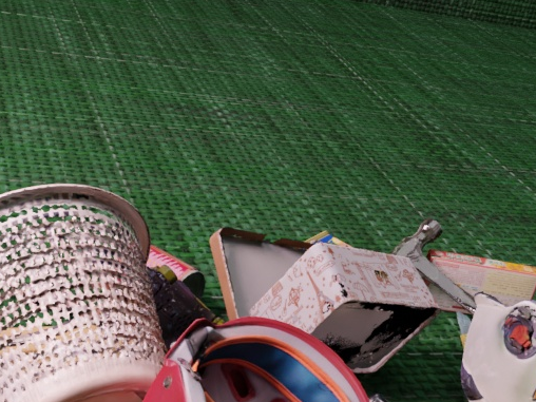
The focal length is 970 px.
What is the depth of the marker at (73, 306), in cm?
107.0
